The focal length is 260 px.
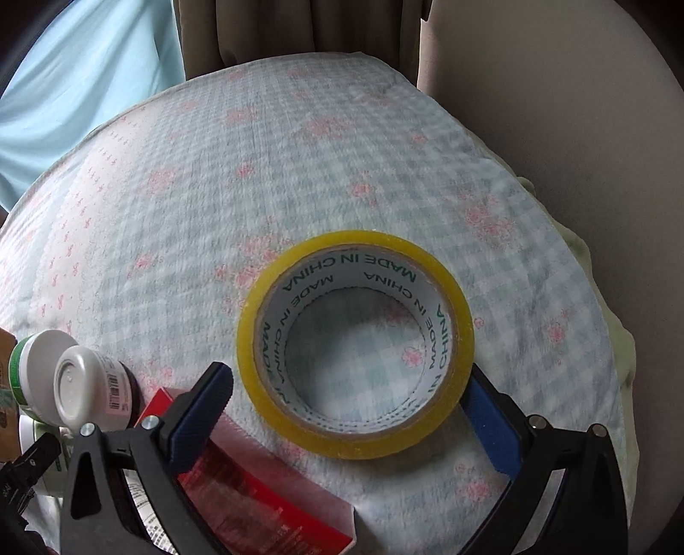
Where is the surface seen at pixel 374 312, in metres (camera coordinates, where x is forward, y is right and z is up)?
(0.140, 0.016, -0.014)

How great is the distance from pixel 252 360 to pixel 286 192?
12.8 centimetres

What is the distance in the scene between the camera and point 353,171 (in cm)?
19.1

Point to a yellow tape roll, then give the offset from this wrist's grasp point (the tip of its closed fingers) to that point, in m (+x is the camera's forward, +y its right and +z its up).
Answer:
[355, 343], offset (0.003, 0.005, 0.006)

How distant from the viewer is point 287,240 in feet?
0.532

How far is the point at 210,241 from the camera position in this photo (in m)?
0.162

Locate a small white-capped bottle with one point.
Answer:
(84, 384)

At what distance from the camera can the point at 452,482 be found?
9.7cm

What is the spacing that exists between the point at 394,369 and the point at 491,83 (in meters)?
0.554

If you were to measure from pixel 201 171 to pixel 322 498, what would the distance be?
256 millimetres

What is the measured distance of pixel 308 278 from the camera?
0.127 m

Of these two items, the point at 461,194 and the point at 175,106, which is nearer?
the point at 461,194

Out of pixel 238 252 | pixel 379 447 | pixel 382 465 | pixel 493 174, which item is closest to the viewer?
pixel 379 447

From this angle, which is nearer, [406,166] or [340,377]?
[340,377]

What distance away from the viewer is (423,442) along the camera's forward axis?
0.356 feet

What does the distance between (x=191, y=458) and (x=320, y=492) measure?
0.209 feet

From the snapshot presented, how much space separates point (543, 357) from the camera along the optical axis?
4.84 inches

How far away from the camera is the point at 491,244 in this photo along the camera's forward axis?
0.159 meters

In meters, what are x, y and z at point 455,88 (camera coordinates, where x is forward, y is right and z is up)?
(0.435, 0.253, 0.450)

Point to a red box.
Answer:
[256,499]
